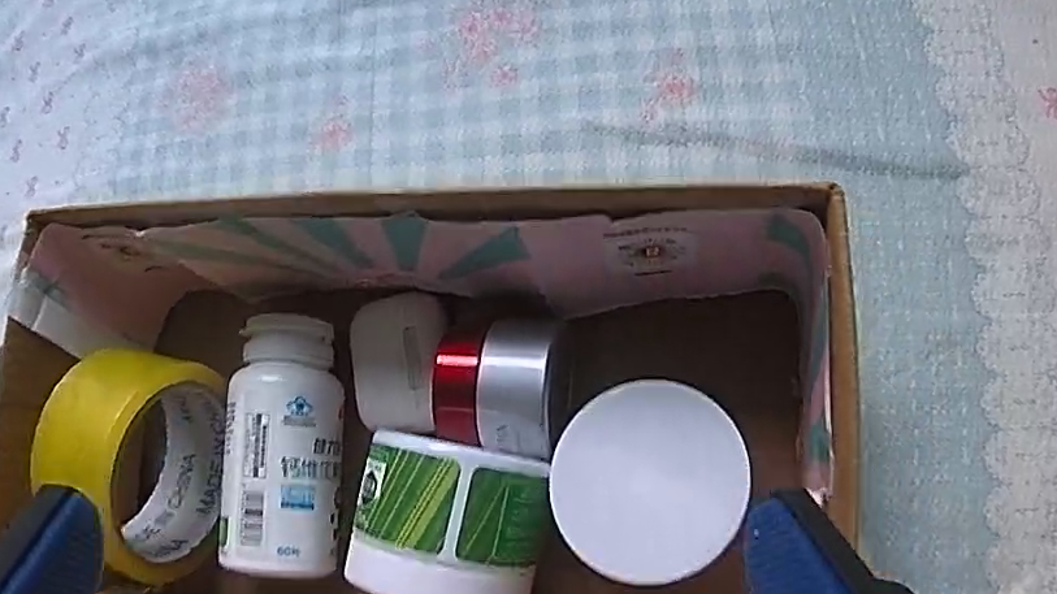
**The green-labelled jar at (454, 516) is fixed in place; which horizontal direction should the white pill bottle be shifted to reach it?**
Right

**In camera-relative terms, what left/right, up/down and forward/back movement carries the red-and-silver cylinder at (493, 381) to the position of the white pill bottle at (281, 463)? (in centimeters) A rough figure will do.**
8 cm to the left / 4 cm down / 3 cm forward

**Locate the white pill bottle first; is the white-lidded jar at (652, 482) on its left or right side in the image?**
Right

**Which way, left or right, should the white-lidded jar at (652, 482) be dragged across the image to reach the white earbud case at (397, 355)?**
Left

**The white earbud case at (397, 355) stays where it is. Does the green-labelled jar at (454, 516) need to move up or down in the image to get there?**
Up

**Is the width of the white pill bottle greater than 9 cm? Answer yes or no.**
No

